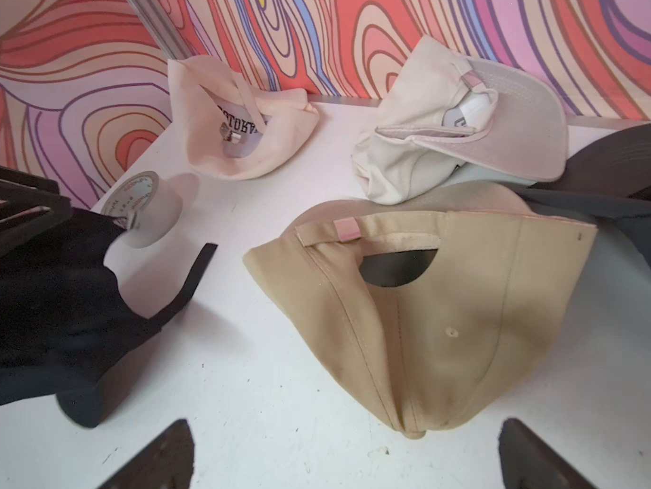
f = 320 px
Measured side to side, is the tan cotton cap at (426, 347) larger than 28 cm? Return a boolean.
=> false
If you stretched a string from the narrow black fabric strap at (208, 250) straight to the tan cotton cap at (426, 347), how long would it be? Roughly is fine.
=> 30 cm
